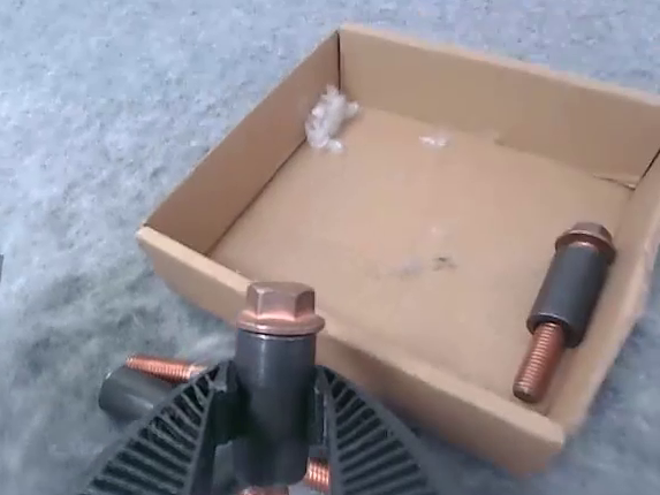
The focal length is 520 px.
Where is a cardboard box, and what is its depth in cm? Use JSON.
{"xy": [407, 389], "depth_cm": 15.5}
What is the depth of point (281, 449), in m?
0.116
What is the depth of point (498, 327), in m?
0.196
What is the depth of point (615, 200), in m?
0.225
